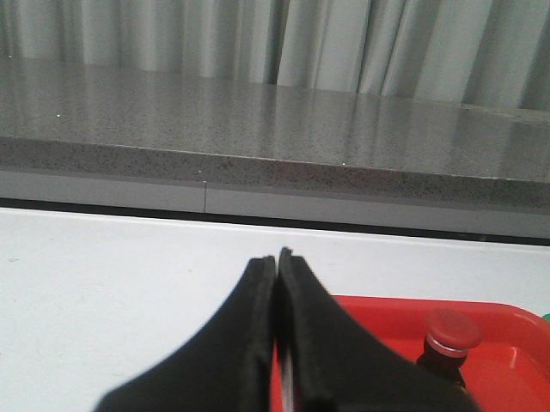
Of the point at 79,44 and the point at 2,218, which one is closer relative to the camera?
the point at 2,218

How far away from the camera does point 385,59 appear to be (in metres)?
1.053

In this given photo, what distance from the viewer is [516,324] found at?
0.395m

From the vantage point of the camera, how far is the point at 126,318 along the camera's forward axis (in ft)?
1.260

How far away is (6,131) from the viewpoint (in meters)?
0.537

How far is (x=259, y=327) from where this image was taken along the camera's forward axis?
0.078 meters

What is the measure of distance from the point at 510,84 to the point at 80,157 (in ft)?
3.363

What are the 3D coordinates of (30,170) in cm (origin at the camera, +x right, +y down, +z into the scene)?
(-31.1, -2.1, 53.9)

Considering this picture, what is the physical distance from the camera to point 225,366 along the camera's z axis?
64 millimetres

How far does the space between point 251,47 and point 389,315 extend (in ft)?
2.600

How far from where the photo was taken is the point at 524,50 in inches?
41.09

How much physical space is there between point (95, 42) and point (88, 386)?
92.0 cm

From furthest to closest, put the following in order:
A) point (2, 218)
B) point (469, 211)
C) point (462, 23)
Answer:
1. point (462, 23)
2. point (469, 211)
3. point (2, 218)

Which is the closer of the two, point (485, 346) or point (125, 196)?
point (485, 346)

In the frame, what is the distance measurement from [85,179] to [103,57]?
2.015 ft

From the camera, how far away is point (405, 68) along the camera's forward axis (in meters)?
1.062

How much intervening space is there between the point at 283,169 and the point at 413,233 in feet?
0.701

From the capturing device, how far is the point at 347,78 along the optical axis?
1.057m

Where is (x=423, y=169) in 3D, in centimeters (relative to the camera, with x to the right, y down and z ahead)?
(19.6, -2.3, 56.1)

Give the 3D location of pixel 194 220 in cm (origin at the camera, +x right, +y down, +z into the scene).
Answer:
(-11.0, 4.5, 57.3)

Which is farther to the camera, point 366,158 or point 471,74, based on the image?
point 471,74

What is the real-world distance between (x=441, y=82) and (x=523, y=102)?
0.233 metres

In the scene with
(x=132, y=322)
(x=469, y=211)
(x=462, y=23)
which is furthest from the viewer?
(x=462, y=23)
